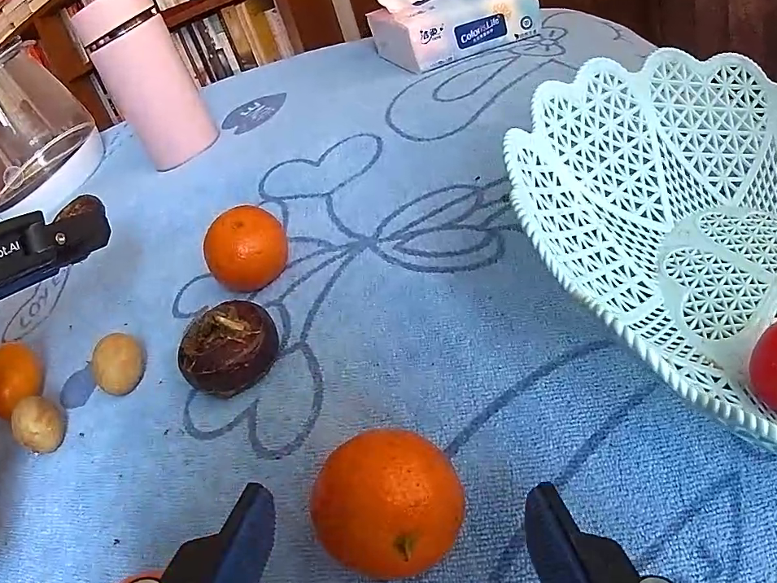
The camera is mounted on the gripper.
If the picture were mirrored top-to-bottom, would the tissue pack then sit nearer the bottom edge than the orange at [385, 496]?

Yes.

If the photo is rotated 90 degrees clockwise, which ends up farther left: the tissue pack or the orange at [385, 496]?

The orange.

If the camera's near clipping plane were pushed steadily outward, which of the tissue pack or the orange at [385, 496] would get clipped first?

The orange.

